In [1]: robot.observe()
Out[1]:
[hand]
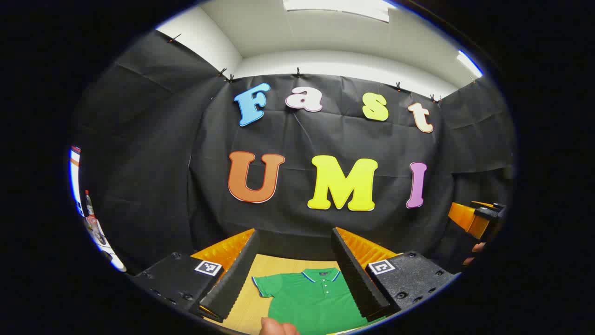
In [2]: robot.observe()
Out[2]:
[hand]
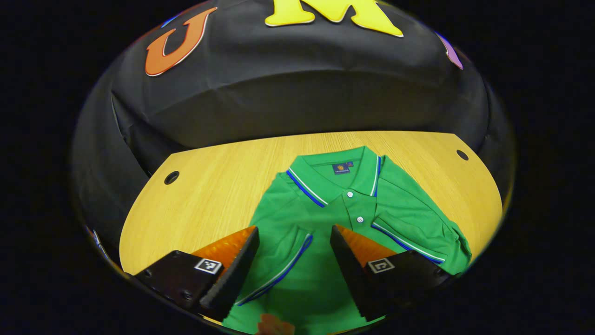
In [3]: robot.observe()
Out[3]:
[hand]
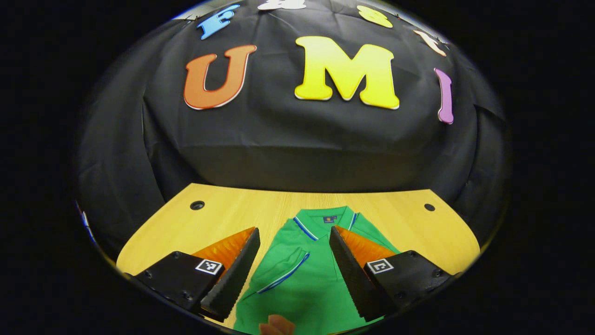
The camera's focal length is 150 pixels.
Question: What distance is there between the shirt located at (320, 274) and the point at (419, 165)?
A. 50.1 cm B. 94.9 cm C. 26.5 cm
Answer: A

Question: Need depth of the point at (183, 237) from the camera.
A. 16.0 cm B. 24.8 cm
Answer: B

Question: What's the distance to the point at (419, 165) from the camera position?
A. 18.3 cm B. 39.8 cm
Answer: B

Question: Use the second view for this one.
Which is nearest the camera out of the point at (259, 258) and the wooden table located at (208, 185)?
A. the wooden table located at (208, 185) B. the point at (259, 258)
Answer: B

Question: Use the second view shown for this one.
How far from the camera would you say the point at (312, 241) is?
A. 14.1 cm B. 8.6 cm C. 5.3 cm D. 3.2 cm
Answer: A

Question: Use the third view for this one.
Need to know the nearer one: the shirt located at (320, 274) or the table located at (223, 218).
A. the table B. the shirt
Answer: B

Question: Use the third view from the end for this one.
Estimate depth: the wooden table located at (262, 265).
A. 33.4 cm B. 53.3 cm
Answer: B

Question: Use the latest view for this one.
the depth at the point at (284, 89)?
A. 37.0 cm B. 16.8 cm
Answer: A

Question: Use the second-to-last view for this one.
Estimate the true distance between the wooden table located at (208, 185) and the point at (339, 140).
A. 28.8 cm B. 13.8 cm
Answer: A

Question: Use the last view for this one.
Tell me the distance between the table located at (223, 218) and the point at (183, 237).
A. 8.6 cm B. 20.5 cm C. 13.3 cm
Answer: C

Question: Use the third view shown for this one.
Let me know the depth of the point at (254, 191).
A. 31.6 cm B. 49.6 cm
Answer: B

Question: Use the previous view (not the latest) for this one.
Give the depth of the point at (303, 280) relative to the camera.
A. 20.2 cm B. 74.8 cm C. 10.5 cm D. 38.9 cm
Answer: C

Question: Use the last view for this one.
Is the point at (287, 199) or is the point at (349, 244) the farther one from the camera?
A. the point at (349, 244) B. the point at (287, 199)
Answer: B

